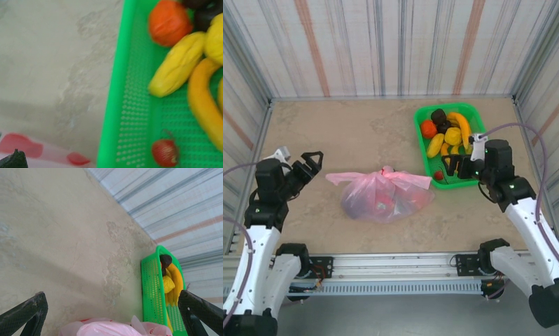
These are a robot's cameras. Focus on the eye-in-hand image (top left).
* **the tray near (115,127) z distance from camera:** 24 centimetres.
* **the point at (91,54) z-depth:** 45 centimetres.
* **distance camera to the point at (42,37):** 56 centimetres.
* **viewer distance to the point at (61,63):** 47 centimetres.
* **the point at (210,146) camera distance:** 26 centimetres.
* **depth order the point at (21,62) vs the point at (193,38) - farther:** The point at (21,62).
